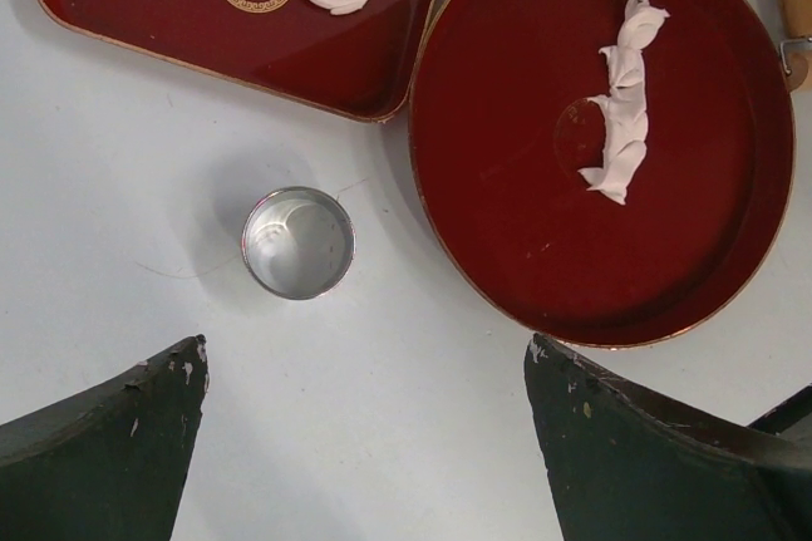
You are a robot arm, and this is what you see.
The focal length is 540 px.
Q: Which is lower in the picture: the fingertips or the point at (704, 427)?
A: the point at (704, 427)
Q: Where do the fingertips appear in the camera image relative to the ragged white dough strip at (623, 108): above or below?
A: below
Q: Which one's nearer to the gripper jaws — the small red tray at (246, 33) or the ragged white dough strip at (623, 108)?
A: small red tray
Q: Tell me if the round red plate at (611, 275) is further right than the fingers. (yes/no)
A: yes
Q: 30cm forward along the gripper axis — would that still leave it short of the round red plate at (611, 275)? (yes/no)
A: no
